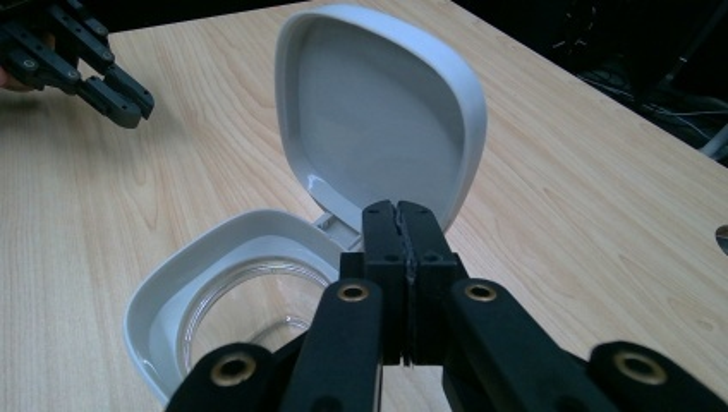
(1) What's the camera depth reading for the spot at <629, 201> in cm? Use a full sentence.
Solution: The image puts the spot at <629, 201> at a depth of 31.6 cm.
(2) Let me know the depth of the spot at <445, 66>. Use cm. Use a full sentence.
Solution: The camera's distance to the spot at <445, 66> comes out to 9.9 cm.
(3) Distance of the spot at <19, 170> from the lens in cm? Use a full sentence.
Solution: The spot at <19, 170> has a depth from the camera of 29.4 cm.
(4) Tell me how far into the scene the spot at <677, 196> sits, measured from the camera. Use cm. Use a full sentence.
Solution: The spot at <677, 196> lies at roughly 32.3 cm from the camera.
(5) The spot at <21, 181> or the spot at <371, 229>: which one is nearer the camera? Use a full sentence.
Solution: Of the spot at <21, 181> and the spot at <371, 229>, nearest the camera position is the spot at <371, 229>.
